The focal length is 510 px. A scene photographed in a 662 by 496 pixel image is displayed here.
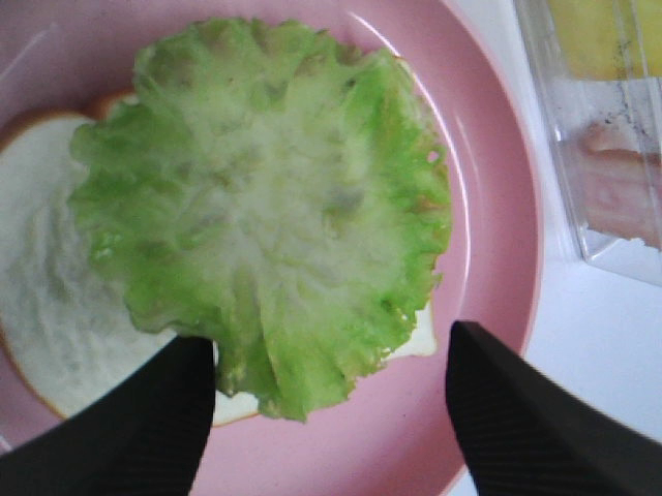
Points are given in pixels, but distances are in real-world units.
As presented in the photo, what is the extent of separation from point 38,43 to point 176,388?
0.097 m

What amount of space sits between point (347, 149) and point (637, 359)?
0.240 meters

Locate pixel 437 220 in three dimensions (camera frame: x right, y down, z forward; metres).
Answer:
(0.037, -0.002, 0.174)

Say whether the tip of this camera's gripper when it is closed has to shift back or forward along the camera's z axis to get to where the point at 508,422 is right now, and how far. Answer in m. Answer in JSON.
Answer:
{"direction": "back", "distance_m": 0.033}

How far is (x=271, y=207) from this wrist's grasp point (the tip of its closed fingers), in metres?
0.048

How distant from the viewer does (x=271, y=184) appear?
0.146 meters

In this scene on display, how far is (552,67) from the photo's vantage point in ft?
0.759

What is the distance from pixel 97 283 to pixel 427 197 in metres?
0.103

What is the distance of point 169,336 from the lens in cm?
14.1

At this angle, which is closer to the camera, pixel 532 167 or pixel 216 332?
pixel 216 332

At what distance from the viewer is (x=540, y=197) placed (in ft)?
0.641

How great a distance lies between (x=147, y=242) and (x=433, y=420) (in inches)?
5.26

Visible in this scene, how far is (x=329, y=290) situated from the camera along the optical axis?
16.1 centimetres

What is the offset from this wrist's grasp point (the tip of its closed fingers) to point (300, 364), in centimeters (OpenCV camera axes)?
(-0.9, 1.0, 3.4)

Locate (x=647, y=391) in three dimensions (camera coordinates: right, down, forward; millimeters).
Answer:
(186, 97, 301)

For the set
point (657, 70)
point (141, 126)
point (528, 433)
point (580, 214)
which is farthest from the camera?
point (580, 214)

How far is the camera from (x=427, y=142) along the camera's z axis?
16.7cm

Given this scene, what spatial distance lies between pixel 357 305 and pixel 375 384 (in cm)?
5.4

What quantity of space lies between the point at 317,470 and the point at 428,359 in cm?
6.1

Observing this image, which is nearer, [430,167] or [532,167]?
[430,167]

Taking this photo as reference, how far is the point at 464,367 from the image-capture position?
0.354 ft

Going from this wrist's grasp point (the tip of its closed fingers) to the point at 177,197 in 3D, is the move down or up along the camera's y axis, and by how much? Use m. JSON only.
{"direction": "up", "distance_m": 0.039}

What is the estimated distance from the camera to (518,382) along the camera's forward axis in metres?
0.089

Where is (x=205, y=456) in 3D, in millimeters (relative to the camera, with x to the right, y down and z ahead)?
(-41, 77, 171)

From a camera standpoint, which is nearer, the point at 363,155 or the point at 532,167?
the point at 363,155

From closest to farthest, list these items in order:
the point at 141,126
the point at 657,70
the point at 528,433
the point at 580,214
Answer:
the point at 528,433 → the point at 141,126 → the point at 657,70 → the point at 580,214

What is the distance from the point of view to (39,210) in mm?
125
